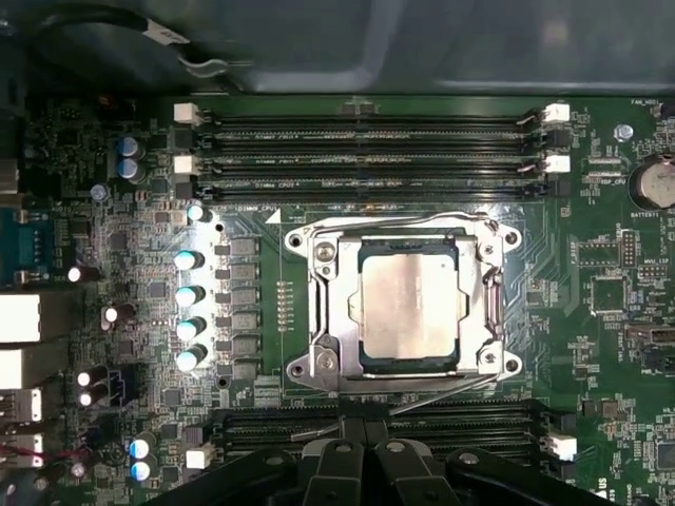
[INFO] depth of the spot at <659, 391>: 7.5 inches
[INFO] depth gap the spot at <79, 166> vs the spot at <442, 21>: 1.9 inches
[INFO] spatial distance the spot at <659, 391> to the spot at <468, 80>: 6.5 inches
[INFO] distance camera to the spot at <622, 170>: 7.4 inches
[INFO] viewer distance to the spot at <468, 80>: 6.9 inches
